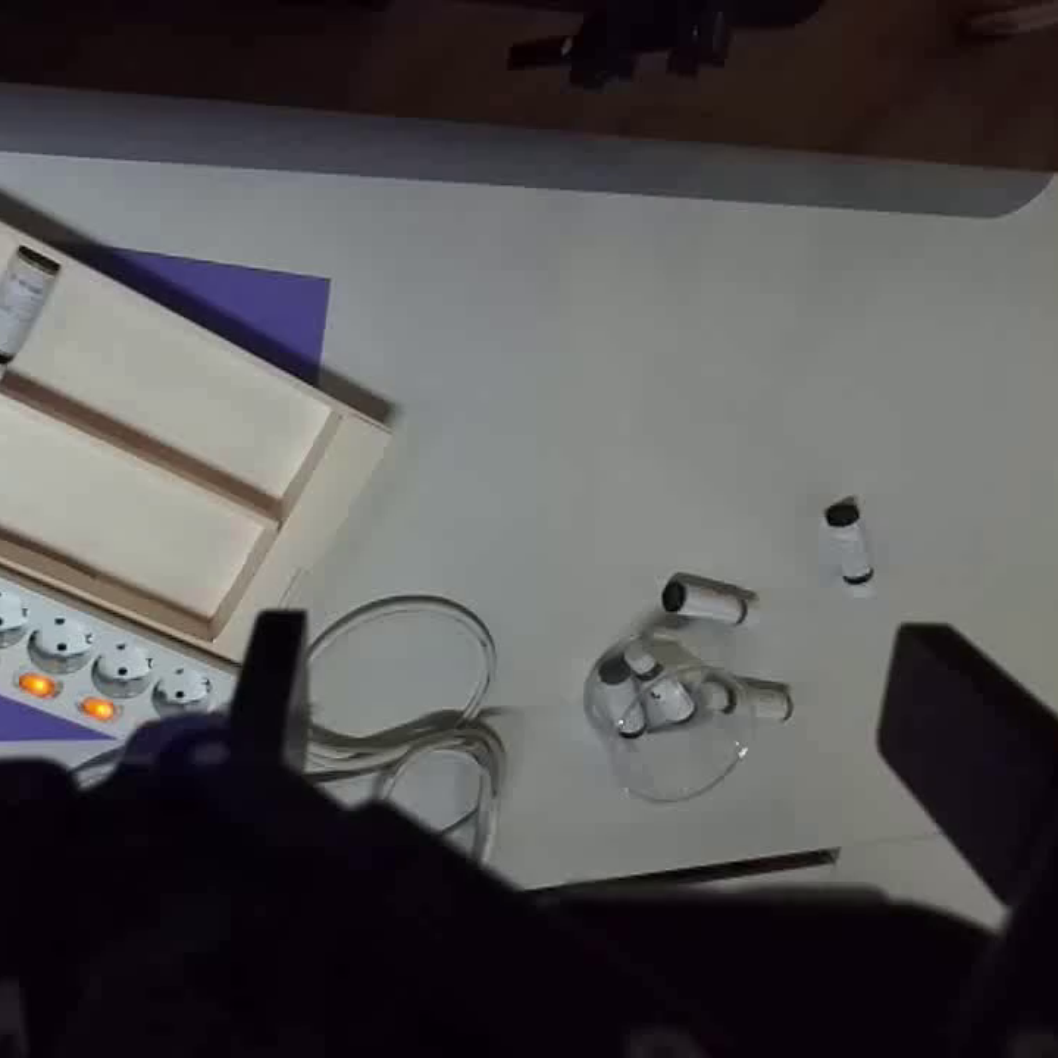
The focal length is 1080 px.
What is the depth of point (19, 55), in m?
1.278
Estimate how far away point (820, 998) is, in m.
0.085
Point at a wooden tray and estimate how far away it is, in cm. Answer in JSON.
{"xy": [150, 472], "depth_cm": 66.6}
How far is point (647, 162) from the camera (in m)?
0.704
